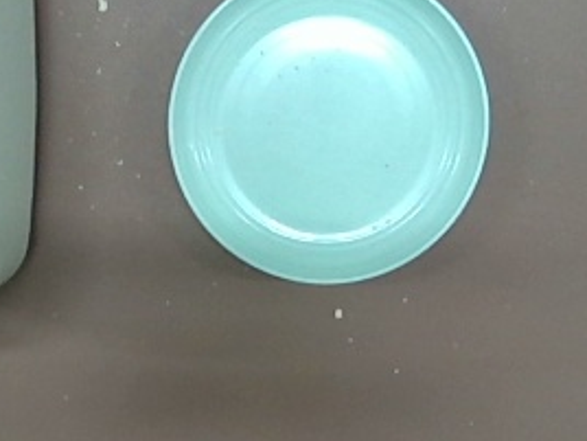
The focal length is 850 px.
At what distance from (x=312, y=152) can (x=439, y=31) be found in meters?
0.11

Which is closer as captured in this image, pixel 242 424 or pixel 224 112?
pixel 224 112

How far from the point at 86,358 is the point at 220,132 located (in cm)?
18.6

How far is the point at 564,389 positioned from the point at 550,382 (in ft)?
0.04

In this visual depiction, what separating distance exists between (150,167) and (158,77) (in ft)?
0.19

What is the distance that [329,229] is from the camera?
564 millimetres

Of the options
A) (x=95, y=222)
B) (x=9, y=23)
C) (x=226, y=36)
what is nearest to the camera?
(x=9, y=23)

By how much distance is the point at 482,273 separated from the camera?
577 millimetres

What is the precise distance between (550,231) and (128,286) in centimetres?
28.7

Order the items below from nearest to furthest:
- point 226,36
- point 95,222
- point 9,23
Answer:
point 9,23
point 226,36
point 95,222

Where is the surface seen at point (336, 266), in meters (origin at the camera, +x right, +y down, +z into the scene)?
(0.027, 0.031, 0.560)

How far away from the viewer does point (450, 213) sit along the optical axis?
0.55 m

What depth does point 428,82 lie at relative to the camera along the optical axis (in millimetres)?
544

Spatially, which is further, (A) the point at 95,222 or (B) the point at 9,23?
(A) the point at 95,222

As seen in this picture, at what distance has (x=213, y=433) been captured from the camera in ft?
1.96

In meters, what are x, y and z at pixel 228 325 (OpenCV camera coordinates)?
(-0.045, 0.073, 0.584)

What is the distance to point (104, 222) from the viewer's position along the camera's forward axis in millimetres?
569

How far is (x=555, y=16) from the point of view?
54.7cm

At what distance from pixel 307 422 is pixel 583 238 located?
0.741ft

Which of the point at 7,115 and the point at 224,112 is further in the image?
the point at 224,112

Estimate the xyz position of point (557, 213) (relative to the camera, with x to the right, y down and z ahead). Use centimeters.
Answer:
(17.4, -0.4, 57.0)

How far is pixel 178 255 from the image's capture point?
22.60 inches

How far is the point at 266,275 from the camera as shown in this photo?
57.7 cm
